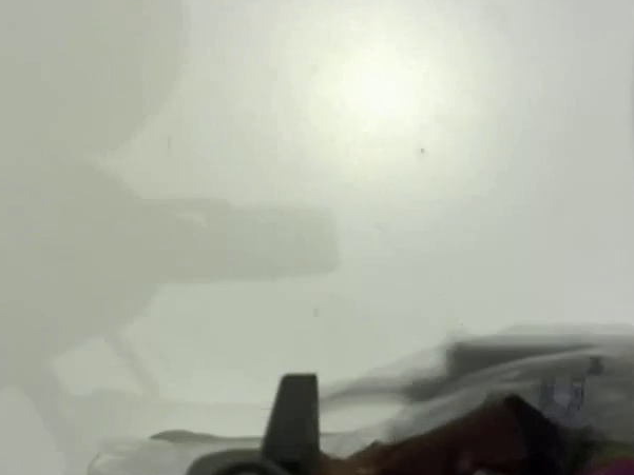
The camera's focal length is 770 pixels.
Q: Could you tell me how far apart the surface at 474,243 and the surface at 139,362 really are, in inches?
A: 7.2 in
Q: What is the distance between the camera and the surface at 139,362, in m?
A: 0.410 m
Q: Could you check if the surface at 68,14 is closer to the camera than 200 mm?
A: nope
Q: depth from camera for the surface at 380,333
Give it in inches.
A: 15.2 in
